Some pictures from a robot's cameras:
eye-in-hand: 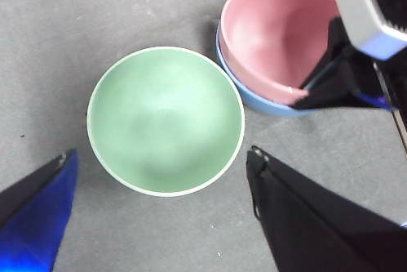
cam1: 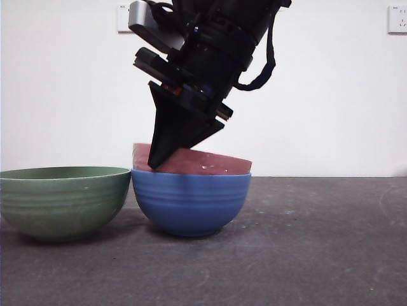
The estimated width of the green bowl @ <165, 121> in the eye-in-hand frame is 15.0 cm.
